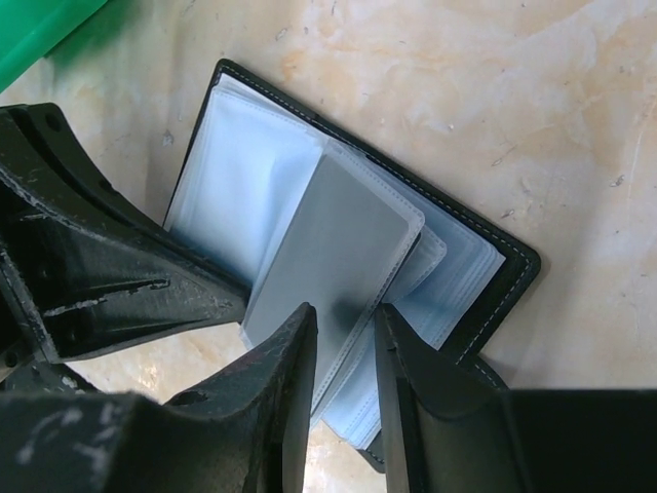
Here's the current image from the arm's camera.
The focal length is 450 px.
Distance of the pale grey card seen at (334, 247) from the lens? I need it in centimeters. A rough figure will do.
16
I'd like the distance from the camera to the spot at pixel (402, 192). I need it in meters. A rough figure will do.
0.16
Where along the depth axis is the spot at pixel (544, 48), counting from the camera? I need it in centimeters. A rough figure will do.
13
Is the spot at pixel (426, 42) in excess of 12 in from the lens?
No
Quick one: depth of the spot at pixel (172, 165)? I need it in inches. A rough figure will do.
9
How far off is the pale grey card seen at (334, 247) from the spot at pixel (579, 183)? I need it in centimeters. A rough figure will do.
8
